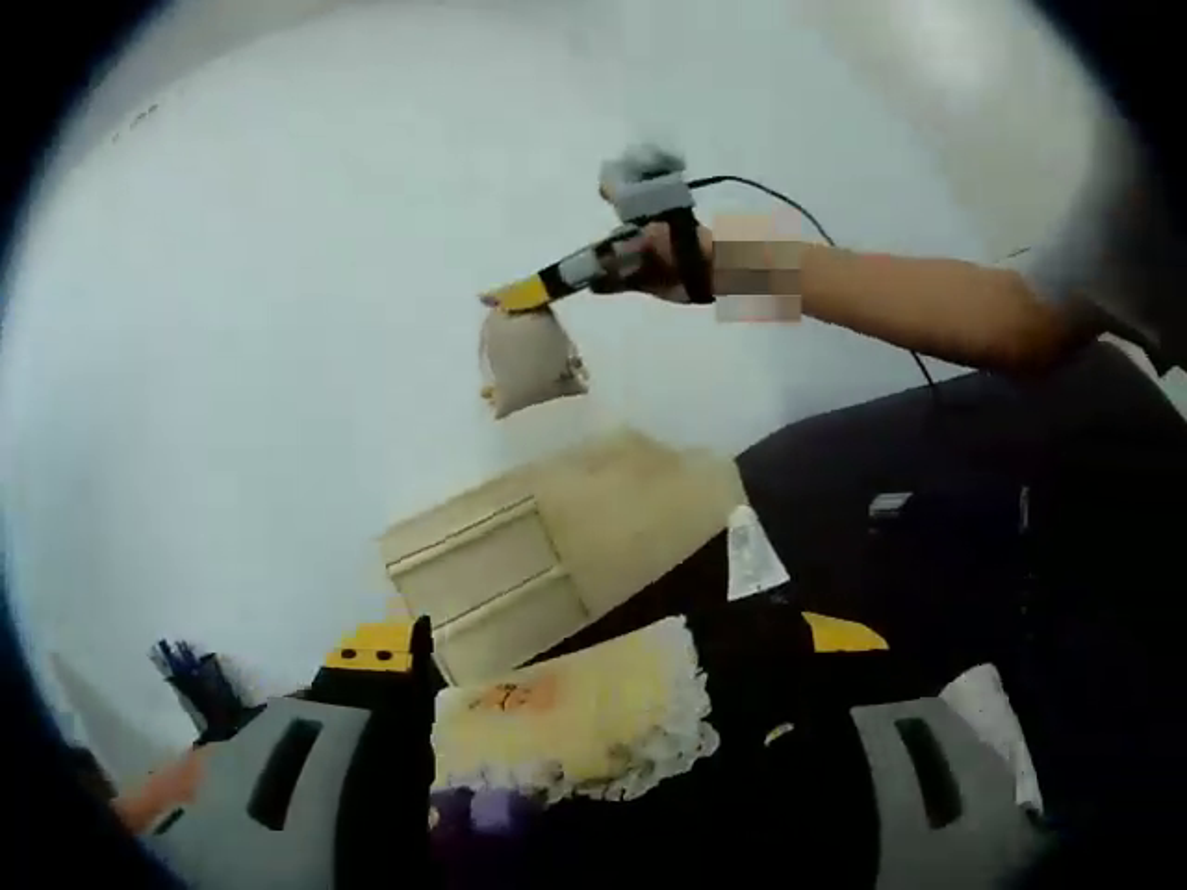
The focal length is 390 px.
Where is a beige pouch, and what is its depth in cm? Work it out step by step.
Location: (533, 366)
Endpoints: (483, 368), (572, 342)
Size in the image = √((572 − 483)² + (368 − 342)²) = 93 px
True size ≈ 8.5 cm
Depth = focal length × true size ÷ size in the image = 390 × 8.5 ÷ 93 = 35.6 cm
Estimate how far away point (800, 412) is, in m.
0.734
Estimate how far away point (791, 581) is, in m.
0.237
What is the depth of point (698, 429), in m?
0.669
